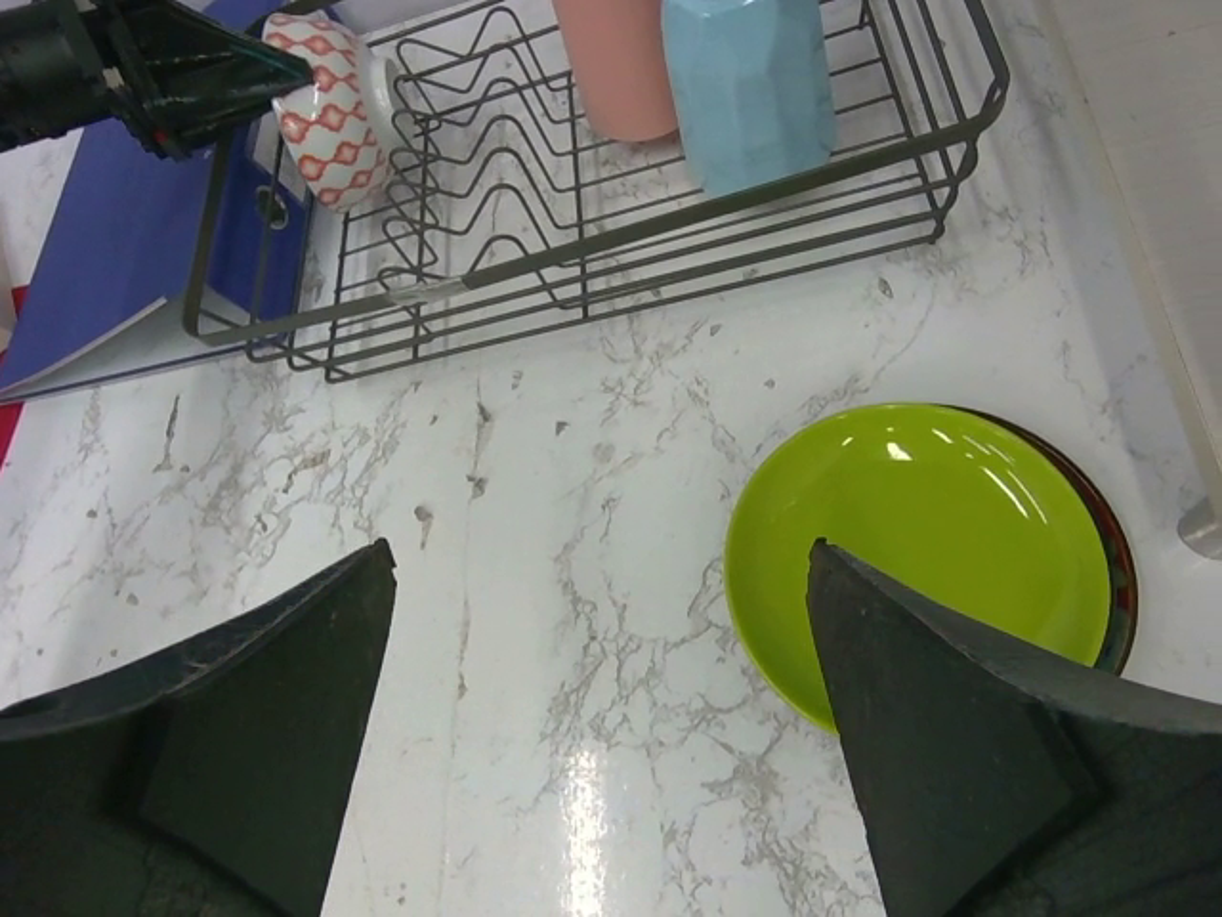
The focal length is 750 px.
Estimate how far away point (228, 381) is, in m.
0.524
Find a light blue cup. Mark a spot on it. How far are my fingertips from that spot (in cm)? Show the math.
Where the fingertips would meet: pixel (598, 565), depth ≈ 14.9 cm
Light blue cup: pixel (745, 58), depth ≈ 33.8 cm
Ahead = object depth - fingertip depth = 33.8 - 14.9 = 18.9 cm
Right of the fingertips ≈ 6.5 cm
Down from the fingertips ≈ -20.4 cm
Total distance = √(ahead² + right² + down²) = √(18.9² + 6.5² + (-20.4)²) = 28.6 cm
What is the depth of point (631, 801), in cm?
34.0
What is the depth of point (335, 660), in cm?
11.8
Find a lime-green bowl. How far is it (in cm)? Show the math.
Pixel: (930, 491)
Opposite edges: (728, 600), (1084, 507)
Apparent size = √((1084 - 728)² + (600 - 507)²) = 368 px
True size ≈ 15.0 cm
Distance = focal length · true size / apparent size = 750 · 15.0 / 368 = 30.6 cm
